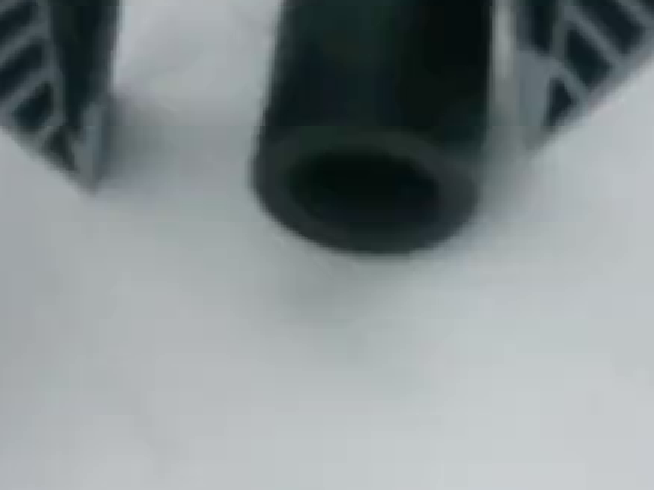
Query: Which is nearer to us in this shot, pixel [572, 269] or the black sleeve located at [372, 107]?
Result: the black sleeve located at [372, 107]
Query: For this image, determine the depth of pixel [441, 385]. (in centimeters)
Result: 13.2 cm
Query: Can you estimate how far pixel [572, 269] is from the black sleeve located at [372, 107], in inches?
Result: 2.2 in
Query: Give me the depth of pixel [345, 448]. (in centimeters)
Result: 14.1 cm
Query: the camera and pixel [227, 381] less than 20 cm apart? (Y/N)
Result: Y
